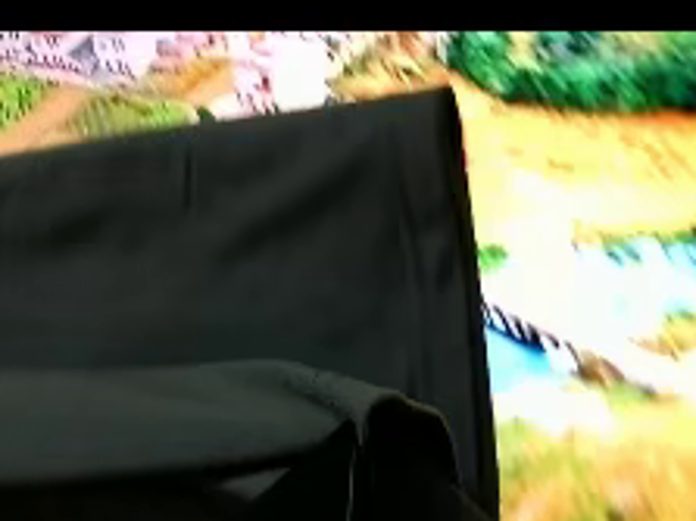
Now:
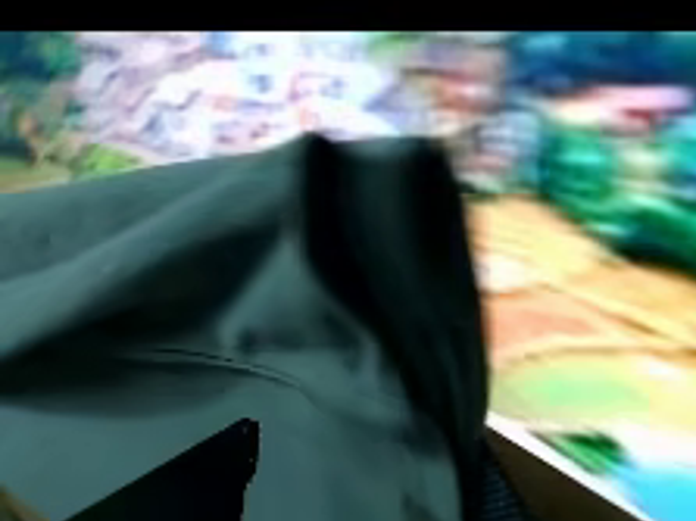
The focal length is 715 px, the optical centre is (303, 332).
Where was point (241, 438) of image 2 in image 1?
on the gripper
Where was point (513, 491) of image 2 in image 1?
on the gripper
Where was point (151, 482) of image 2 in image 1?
on the gripper
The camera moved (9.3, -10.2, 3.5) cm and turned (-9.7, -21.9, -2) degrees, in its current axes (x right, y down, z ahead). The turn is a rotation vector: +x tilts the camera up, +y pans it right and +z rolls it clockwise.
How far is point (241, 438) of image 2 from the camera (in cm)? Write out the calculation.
Same point in image 1: it moves with the camera, so can't triangulate
Estimated depth ≈ 15.4 cm
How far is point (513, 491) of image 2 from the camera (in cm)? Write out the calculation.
Same point in image 1: it moves with the camera, so can't triangulate
Estimated depth ≈ 13.5 cm
